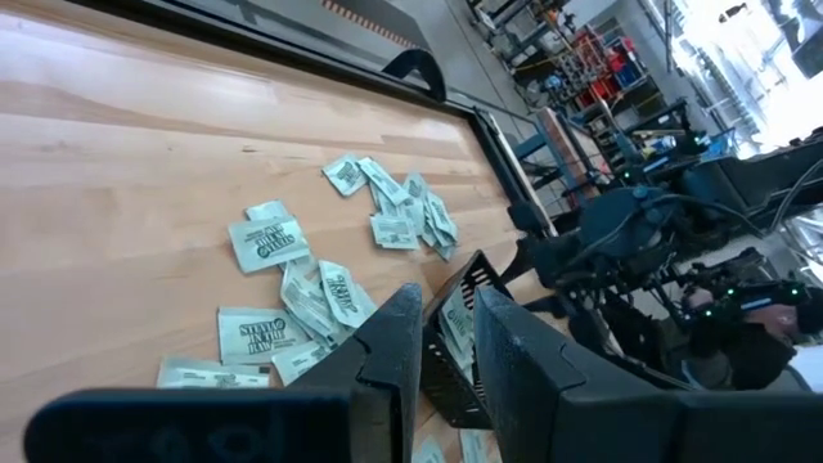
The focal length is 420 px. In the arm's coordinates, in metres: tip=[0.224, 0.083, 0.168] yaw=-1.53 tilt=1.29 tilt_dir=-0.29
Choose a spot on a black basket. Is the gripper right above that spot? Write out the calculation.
Black basket: at (455, 396)
Where the gripper would land: (153, 457)
Error right in the image ≈ 0.189 m
Error up in the image ≈ 0.080 m
Image right, in the arm's axes = (cos(yaw), sin(yaw)) = (cos(-1.53), sin(-1.53)) = (0.041, -0.999)
Image up, in the arm's axes = (-sin(yaw), cos(yaw)) = (0.999, 0.041)
Move = error right × image right + error up × image up = 0.189 × (0.041, -0.999) + 0.080 × (0.999, 0.041) = (0.088, -0.186) m
Goal = tip + move = (0.224, 0.083) + (0.088, -0.186) = (0.312, -0.103) m
Distance to move = √(0.088² + (-0.186)²) = 0.206 m
Lined up (within 0.02 m)? 0.206 ≥ 0.02, so no
